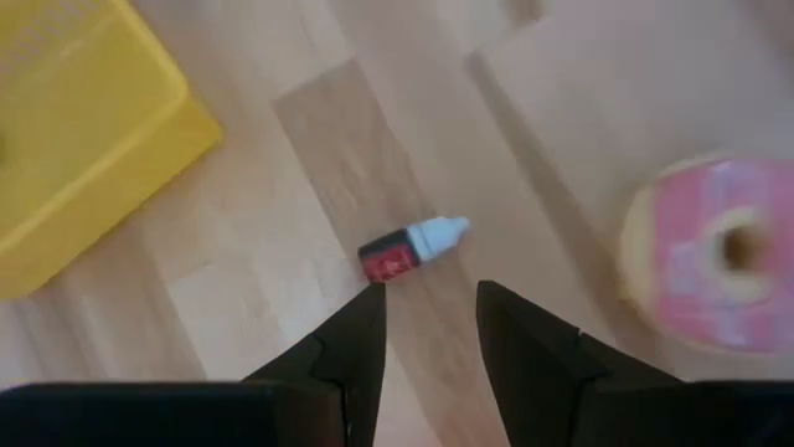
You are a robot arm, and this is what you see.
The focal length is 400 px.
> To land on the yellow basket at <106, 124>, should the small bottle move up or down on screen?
Up
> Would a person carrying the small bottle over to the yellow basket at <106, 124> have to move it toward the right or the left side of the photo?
Left
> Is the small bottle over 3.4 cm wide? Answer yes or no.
No
